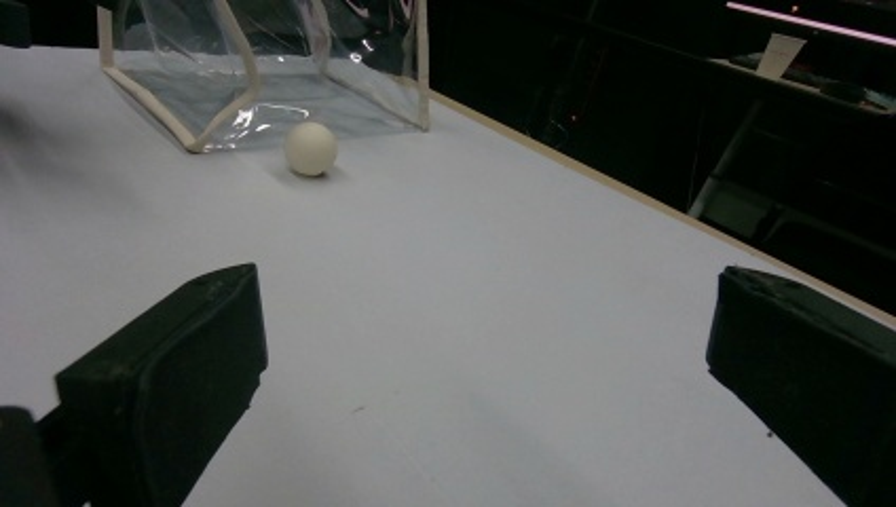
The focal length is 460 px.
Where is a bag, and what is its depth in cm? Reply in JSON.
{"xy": [218, 70], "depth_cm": 49.4}
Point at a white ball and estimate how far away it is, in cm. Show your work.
Pixel: (309, 146)
Edge pixels: (284, 148), (337, 148)
Size in the image = 337 - 284 = 53 px
Real size ~ 3.8 cm
Depth = focal length * real size / size in the image = 460 * 3.8 / 53 = 33.0 cm
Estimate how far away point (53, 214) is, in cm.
25.5
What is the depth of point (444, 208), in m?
0.362
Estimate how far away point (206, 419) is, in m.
0.064
